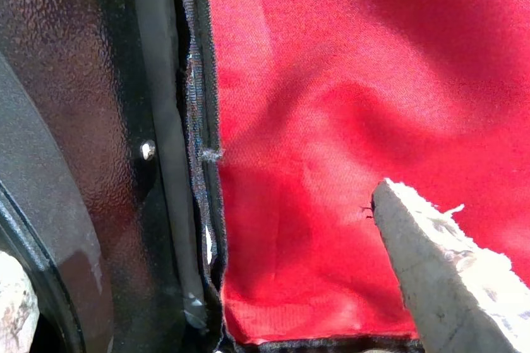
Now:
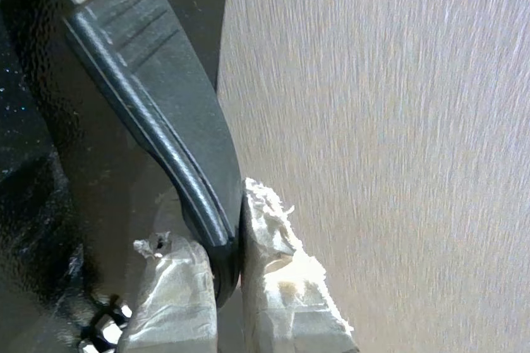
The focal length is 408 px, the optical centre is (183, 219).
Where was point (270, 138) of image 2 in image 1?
out of view
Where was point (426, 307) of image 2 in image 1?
out of view
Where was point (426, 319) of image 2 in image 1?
out of view
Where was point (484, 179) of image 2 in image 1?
out of view
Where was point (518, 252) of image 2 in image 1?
out of view
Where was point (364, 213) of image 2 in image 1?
out of view
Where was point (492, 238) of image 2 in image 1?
out of view
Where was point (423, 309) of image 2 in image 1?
out of view
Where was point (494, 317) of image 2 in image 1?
out of view
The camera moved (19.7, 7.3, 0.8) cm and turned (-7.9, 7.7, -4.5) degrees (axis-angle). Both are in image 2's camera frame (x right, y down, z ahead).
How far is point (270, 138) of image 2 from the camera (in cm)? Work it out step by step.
Same point in image 1: out of view, so can't triangulate
Depth ≈ 23.2 cm
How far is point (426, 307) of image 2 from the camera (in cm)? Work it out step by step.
Same point in image 1: out of view, so can't triangulate
Depth ≈ 26.9 cm
